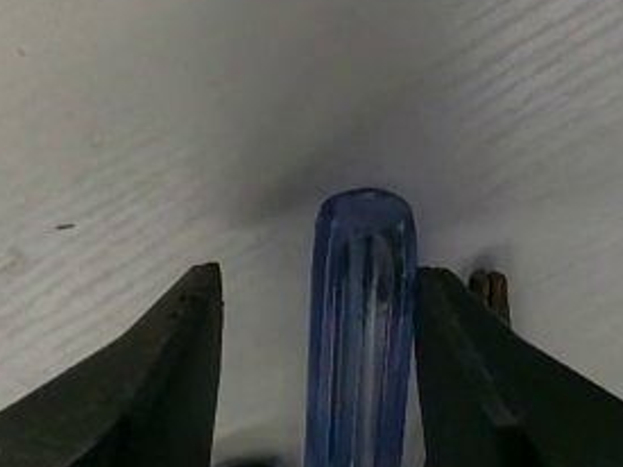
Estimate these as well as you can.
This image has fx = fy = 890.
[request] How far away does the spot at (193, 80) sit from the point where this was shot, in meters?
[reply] 0.152 m
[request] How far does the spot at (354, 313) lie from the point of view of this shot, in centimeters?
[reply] 15.7 cm
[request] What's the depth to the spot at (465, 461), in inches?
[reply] 3.8 in
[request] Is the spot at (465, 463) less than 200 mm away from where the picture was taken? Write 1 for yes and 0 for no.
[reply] 1
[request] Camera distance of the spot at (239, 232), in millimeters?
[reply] 165 mm
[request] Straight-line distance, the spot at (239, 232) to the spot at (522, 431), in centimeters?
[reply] 9.2 cm
